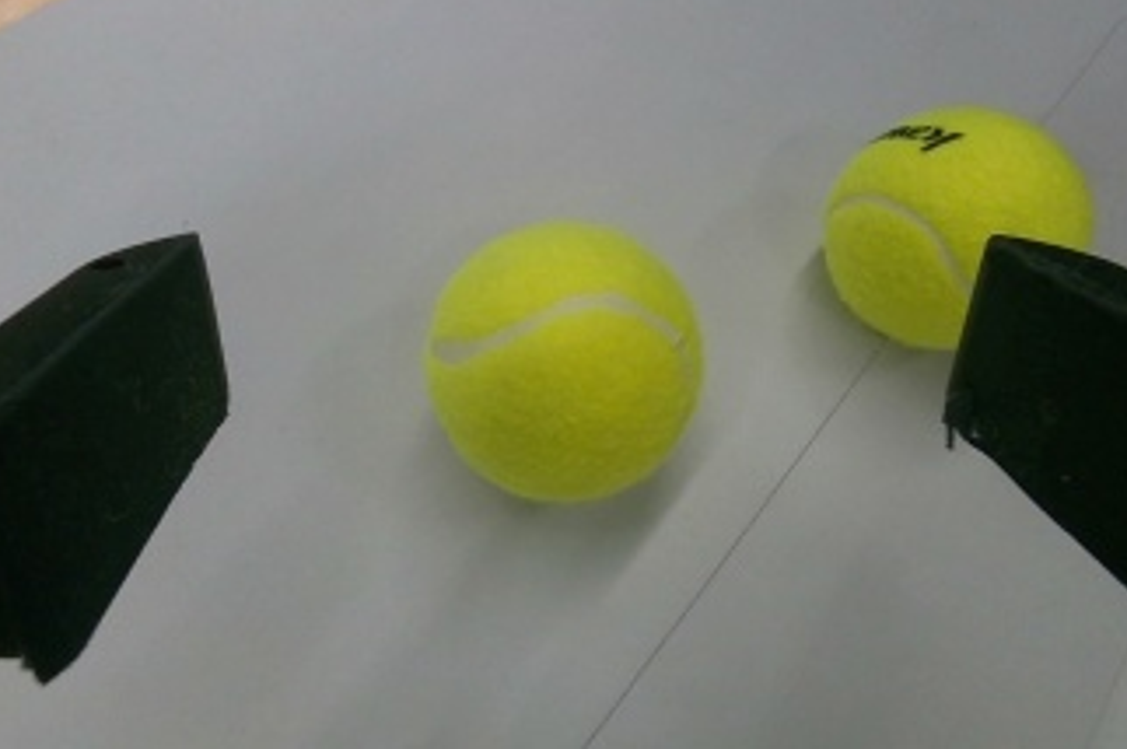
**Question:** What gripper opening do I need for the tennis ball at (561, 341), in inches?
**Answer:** Approx. 2.4 in

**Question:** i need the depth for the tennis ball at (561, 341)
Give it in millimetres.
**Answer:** Approx. 154 mm

